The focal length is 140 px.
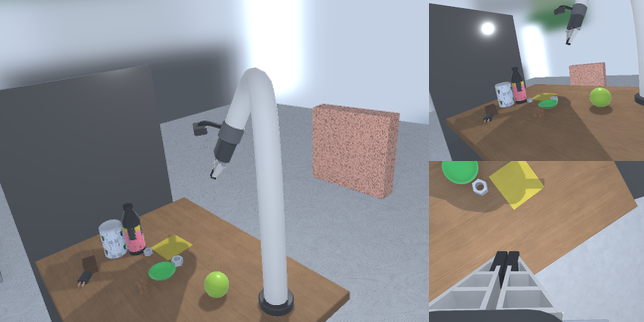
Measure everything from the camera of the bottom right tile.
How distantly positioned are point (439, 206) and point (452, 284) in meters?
0.198

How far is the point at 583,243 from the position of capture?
1.289 m

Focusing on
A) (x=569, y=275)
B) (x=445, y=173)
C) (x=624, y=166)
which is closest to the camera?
(x=445, y=173)

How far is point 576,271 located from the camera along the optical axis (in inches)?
50.66

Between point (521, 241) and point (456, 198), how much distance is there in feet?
0.640

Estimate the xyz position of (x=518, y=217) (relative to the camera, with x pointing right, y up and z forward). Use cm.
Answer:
(-4.8, 6.4, 38.0)

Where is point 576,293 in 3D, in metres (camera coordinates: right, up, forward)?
(0.361, -0.467, 1.293)

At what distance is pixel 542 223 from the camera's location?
39.0 centimetres

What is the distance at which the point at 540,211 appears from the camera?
38.8 cm

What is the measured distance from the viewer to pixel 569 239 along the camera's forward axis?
401 millimetres

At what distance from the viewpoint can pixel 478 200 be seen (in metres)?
0.365

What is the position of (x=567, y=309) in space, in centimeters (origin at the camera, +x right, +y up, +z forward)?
(28.0, -61.2, 128.6)

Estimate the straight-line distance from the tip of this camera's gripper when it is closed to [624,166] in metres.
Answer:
0.620

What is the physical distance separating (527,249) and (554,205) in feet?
0.458

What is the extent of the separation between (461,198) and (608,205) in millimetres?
401

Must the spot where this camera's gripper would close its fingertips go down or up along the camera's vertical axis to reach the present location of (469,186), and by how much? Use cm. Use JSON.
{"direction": "up", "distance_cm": 15.7}

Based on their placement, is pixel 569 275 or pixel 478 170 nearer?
pixel 478 170

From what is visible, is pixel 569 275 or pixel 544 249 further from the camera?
pixel 569 275

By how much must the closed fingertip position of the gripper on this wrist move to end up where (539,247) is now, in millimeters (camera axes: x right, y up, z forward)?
(36, 1, 247)

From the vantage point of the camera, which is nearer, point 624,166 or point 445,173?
point 445,173

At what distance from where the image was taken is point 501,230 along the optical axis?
0.375m

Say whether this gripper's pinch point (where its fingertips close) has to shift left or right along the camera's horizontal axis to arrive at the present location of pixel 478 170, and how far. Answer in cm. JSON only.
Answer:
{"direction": "left", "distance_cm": 11.5}

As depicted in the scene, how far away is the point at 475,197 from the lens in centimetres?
36.4

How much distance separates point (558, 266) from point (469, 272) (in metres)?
0.976

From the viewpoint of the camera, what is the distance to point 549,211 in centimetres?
39.2

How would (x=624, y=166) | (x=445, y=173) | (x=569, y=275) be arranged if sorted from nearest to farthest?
1. (x=445, y=173)
2. (x=624, y=166)
3. (x=569, y=275)

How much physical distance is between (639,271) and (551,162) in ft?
4.777
